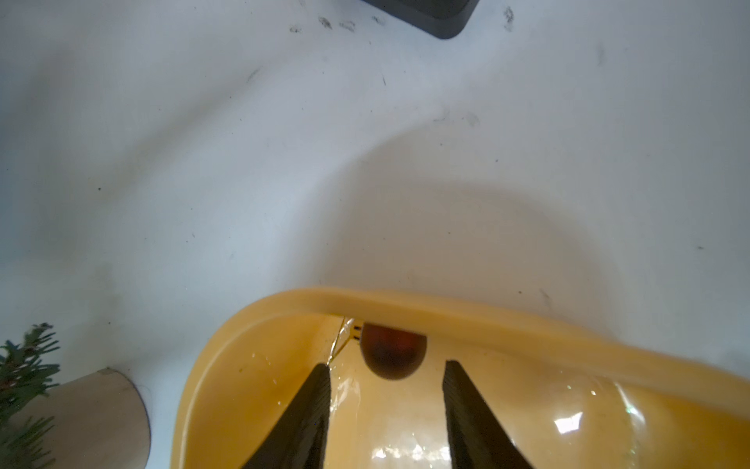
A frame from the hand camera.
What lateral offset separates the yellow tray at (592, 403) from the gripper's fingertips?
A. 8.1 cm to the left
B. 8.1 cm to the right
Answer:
B. 8.1 cm to the right
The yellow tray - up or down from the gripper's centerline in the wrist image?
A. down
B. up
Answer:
A. down
